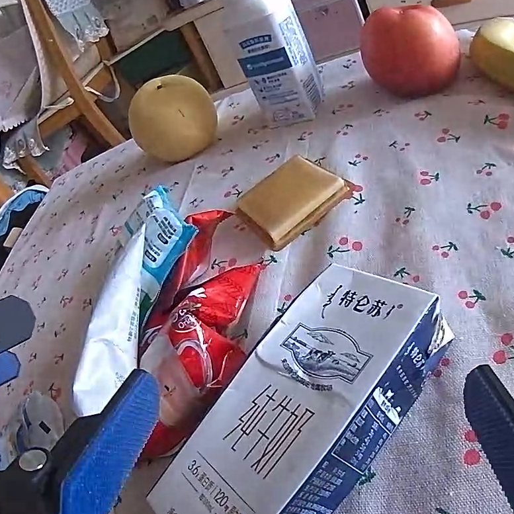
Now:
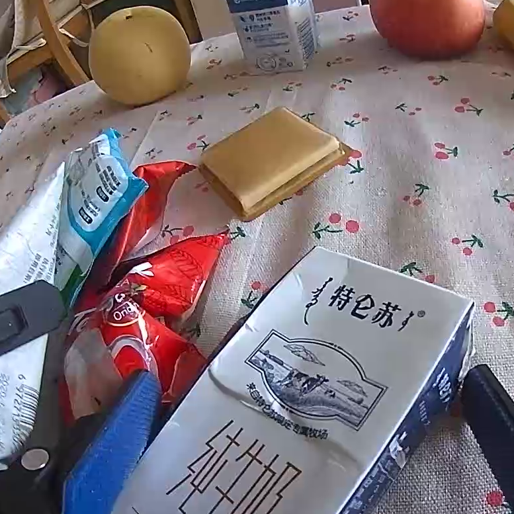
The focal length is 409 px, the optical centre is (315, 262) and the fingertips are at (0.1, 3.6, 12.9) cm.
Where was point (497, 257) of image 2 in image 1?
[469, 256]
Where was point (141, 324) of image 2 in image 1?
[198, 331]
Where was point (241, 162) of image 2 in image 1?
[268, 204]
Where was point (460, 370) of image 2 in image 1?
[435, 342]
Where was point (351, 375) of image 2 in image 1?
[350, 349]
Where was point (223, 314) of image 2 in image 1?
[263, 320]
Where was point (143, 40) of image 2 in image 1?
[175, 106]
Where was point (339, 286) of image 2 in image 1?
[346, 291]
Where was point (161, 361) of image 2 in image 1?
[213, 357]
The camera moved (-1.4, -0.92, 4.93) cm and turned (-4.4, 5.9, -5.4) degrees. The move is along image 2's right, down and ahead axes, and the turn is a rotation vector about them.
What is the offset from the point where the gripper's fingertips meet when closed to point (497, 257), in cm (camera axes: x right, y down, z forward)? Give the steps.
Same point in image 1: (469, 256)
Lens distortion: large, but it mostly cancels out here
Corrected for the turn = (469, 256) rotated by (4.4, -5.9, 5.4) degrees = (424, 237)
Parallax in x = 424 − 497 = -73 px
Pixels from centre = 424 − 315 = 109 px
Depth = (focal length × move right − pixels from centre × move ahead) / parallax = (409 × (-1.4) − 109 × 4.93) / (-73) = (-572.6 − 537.37) / (-73) = -1109.97 / (-73) = 15.2 cm
Right of the camera ≈ 7.3 cm
Down from the camera ≈ -0.2 cm
Offset = (right, down, depth) − fingertips = (7.3, -0.2, 15.2) − (0.1, 3.6, 12.9) = (7.2, -3.8, 2.3) cm
Between the fingers? no
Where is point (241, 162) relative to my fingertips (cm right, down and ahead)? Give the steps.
Same point in image 1: (268, 204)
Lens distortion: too large to triangulate
Estimated depth ≈ 19.4 cm
Right of the camera ≈ -3.6 cm
Down from the camera ≈ -4.9 cm
Offset = (right, down, depth) − fingertips = (-3.6, -4.9, 19.4) − (0.1, 3.6, 12.9) = (-3.7, -8.5, 6.5) cm
Between the fingers? no
